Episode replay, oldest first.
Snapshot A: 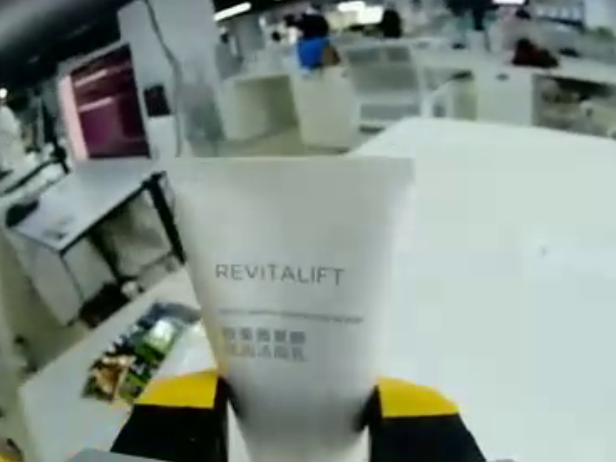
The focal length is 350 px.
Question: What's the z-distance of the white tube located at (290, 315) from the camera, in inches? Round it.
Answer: ~3in

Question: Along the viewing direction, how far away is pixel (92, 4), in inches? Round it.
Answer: ~15in

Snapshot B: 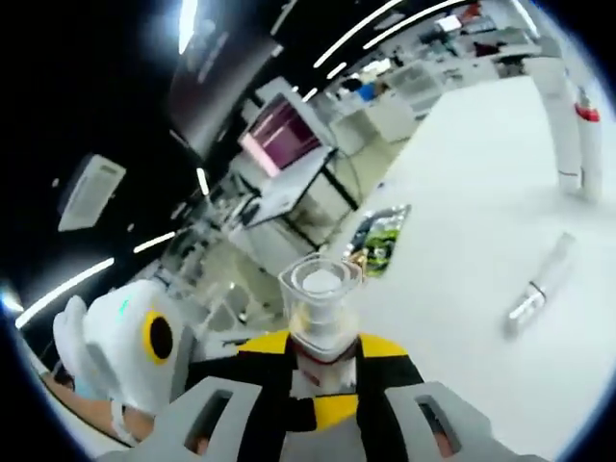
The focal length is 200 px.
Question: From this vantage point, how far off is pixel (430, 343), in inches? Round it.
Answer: ~7in

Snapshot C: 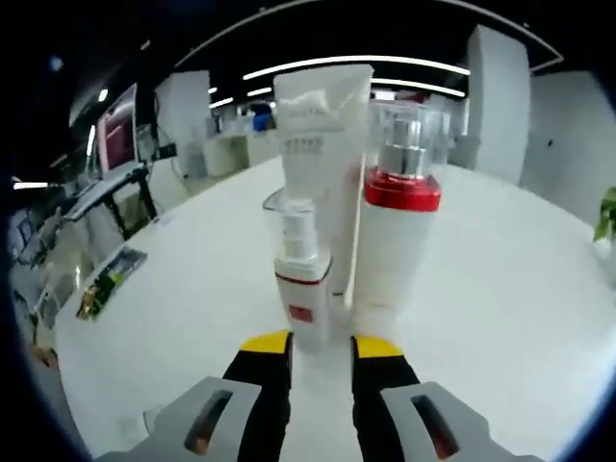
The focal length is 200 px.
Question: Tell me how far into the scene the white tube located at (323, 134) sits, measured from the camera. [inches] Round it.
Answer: ~4in

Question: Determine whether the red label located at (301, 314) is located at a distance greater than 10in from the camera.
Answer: no

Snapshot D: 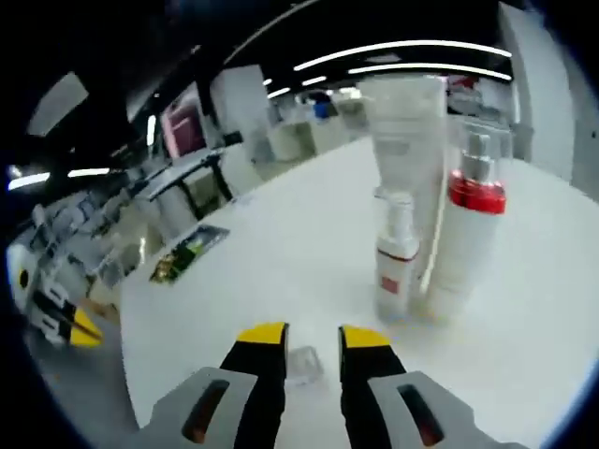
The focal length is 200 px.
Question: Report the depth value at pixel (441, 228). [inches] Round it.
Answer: ~4in

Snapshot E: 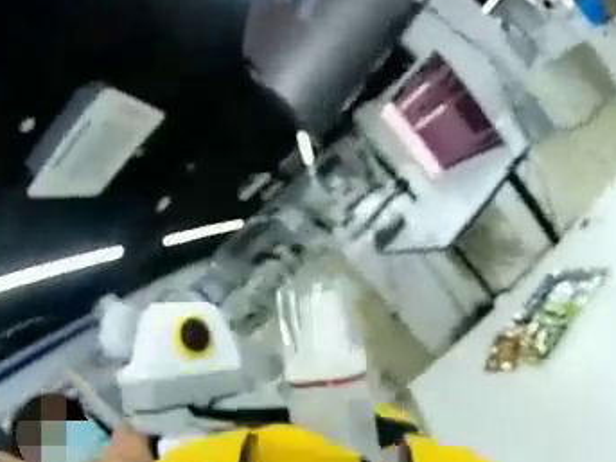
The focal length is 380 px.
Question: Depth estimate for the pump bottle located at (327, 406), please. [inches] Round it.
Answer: ~5in

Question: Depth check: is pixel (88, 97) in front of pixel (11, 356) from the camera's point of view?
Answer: yes

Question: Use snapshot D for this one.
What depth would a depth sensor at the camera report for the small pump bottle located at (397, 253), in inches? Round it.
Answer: ~5in

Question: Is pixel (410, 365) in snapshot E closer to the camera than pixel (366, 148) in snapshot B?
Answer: yes

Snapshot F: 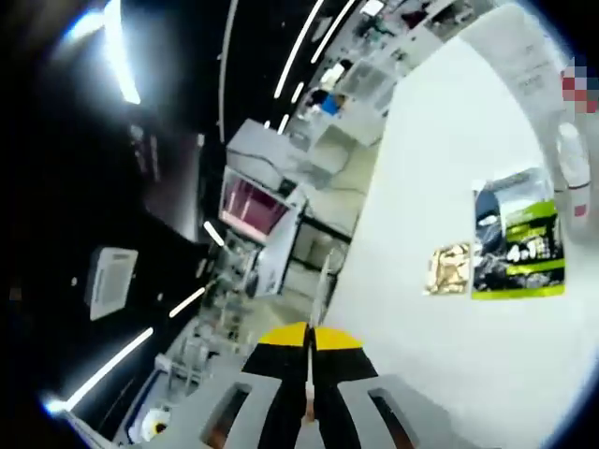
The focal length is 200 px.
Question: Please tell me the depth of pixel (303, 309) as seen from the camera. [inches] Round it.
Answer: ~69in

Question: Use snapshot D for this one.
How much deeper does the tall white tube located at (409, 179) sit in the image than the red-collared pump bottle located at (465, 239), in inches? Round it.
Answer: ~1in

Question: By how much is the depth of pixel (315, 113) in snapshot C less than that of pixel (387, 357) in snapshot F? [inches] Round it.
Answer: 5in

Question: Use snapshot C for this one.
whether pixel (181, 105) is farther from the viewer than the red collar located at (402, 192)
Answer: yes

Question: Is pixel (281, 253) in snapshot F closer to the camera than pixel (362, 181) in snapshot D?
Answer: no

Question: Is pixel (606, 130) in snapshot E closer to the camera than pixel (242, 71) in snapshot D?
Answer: yes

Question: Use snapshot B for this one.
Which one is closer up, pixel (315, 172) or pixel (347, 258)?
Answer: pixel (347, 258)

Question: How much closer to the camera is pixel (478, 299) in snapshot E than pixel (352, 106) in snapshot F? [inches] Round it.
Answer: 11in

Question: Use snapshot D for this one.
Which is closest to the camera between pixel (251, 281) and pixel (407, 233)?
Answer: pixel (407, 233)

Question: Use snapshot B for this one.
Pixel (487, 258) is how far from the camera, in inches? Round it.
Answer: ~7in

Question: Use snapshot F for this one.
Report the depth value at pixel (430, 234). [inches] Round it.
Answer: ~10in

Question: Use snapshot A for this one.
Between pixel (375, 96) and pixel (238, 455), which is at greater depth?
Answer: pixel (375, 96)

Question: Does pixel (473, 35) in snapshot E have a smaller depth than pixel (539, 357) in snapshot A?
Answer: no

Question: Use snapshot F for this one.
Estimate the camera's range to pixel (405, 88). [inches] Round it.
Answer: ~22in

